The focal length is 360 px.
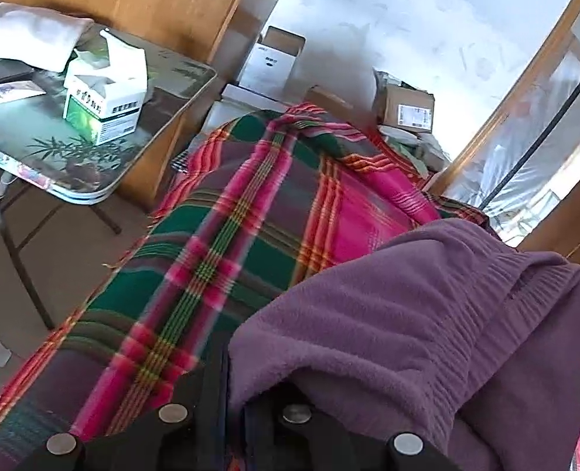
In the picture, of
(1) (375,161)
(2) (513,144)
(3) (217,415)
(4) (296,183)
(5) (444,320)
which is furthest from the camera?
(2) (513,144)

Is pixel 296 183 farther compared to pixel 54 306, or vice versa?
pixel 54 306

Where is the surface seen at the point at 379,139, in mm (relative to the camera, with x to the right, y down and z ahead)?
(323, -339, 1221)

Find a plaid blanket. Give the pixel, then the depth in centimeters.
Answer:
[215,246], 24.5 centimeters

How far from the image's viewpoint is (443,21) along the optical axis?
1.114 metres

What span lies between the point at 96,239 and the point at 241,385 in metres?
1.020

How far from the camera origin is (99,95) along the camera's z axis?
15.31 inches

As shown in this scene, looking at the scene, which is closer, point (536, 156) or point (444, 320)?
point (444, 320)

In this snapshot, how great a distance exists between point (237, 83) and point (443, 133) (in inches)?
33.84

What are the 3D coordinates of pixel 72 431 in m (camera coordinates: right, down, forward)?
(-0.093, 0.087, 0.119)

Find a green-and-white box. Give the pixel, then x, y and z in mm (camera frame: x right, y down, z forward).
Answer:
(104,106), at (-229, -168, 392)

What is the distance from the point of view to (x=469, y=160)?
1419 mm

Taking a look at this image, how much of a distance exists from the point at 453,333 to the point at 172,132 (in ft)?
3.245

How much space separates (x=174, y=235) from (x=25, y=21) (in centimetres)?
58.5

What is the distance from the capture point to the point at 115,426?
134 millimetres

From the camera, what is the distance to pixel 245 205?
0.286 metres

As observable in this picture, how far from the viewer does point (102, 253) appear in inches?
36.93

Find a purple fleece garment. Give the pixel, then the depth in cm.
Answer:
(409,334), 13.3 cm

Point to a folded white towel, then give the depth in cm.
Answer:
(22, 36), 42.3 cm

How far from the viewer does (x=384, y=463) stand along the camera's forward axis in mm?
68

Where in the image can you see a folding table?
(51, 141)

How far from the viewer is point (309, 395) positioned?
0.094 m
